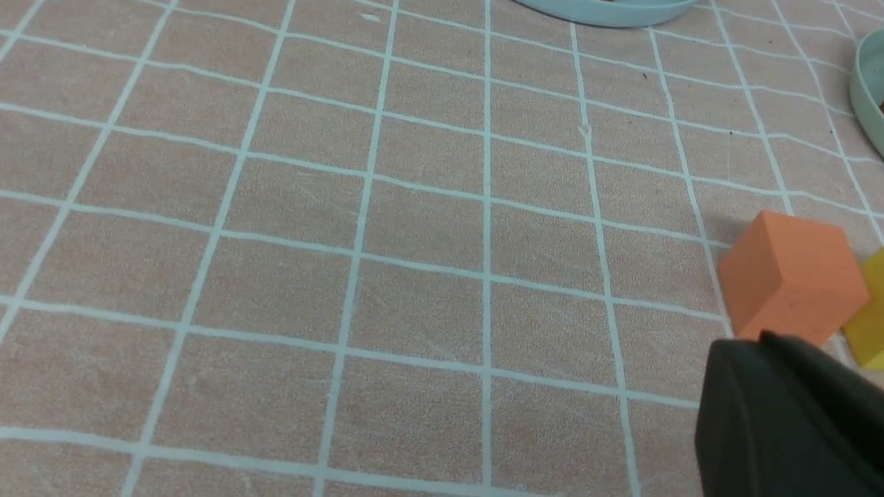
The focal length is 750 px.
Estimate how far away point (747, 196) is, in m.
0.38
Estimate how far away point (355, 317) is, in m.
0.26
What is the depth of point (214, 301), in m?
0.25
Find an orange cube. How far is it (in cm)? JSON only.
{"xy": [791, 278], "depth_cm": 27.5}
